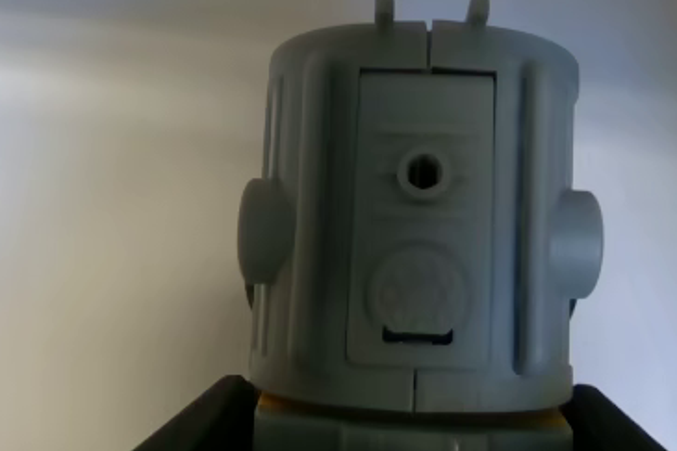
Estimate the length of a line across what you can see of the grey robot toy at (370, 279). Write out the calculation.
Real size: about 4.6 cm
Edge pixels: (247, 280), (596, 278)
Size in pixels = sqrt((596 - 247)^2 + (280 - 278)^2) = 349 px
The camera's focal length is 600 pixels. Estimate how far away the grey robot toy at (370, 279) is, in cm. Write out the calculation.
Depth = focal length * real size / size in pixels = 600 * 4.6 / 349 = 7.9 cm
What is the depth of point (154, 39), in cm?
18.2
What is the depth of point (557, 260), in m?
0.076
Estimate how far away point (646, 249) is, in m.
0.156
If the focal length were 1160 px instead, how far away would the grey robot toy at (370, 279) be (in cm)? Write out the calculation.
Depth = focal length * real size / size in pixels = 1160 * 4.6 / 349 = 15.3 cm
